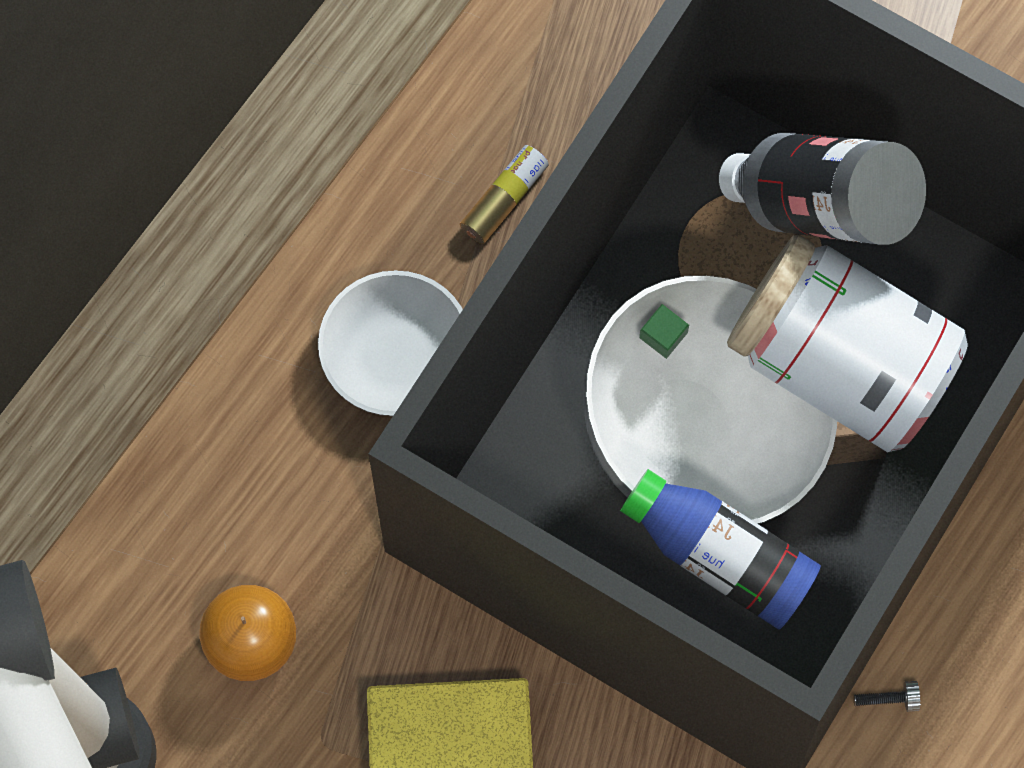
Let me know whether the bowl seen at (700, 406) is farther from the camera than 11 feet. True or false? False
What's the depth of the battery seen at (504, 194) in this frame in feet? ~7.0 feet
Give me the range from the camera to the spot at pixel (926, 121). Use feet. ~6.6 feet
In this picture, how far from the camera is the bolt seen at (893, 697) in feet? ~6.7 feet
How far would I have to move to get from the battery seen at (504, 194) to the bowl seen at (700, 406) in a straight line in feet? ~0.7 feet
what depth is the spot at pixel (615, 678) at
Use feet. ~6.6 feet
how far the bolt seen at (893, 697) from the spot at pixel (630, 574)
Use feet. ~0.6 feet
